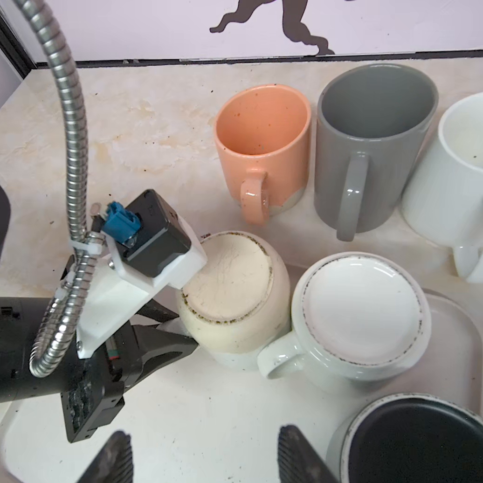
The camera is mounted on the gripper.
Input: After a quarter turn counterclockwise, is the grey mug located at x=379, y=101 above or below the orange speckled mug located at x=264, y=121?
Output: above
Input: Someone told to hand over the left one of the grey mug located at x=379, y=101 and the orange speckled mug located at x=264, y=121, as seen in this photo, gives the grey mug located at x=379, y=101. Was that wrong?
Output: yes
